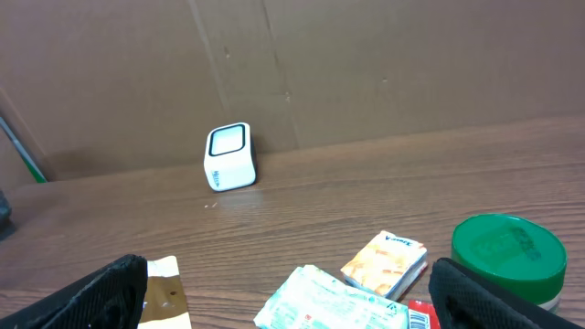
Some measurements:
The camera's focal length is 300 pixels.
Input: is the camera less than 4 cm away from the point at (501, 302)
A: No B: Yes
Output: A
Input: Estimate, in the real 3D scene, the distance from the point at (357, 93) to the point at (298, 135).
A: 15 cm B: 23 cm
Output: A
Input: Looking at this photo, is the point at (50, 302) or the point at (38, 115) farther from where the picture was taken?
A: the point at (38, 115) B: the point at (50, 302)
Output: A
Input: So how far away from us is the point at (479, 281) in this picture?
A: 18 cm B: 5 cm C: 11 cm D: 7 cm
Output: D
